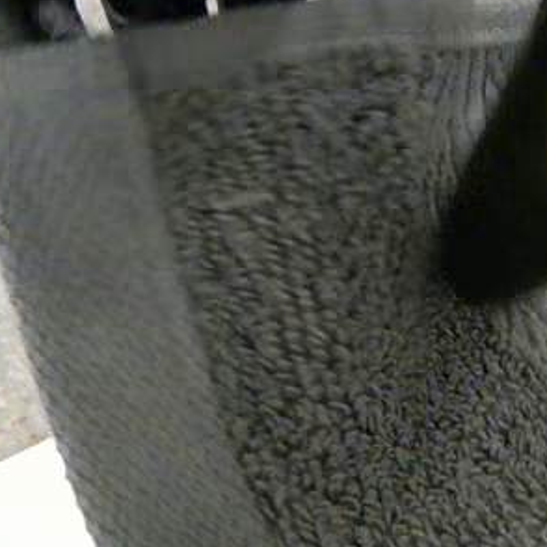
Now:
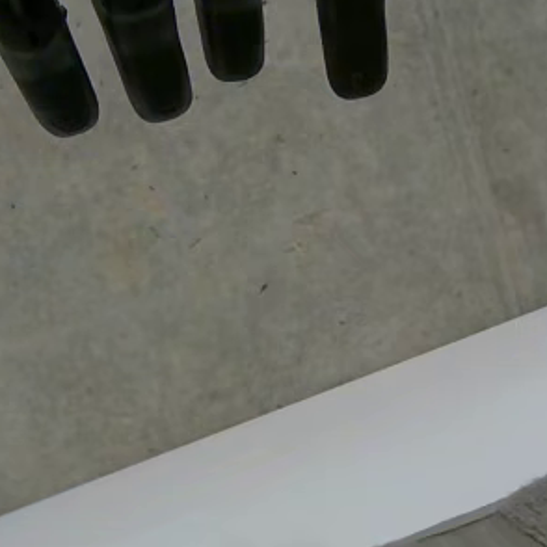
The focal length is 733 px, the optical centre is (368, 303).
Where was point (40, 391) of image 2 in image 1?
out of view
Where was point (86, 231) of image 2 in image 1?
out of view
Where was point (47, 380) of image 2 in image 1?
out of view
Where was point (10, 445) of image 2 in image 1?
out of view
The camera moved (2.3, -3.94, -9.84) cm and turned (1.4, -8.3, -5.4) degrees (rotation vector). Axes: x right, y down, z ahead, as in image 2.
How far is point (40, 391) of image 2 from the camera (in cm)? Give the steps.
Same point in image 1: out of view, so can't triangulate
Estimated depth ≈ 56.0 cm
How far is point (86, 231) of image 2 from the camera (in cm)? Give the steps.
Same point in image 1: out of view, so can't triangulate
Estimated depth ≈ 56.1 cm
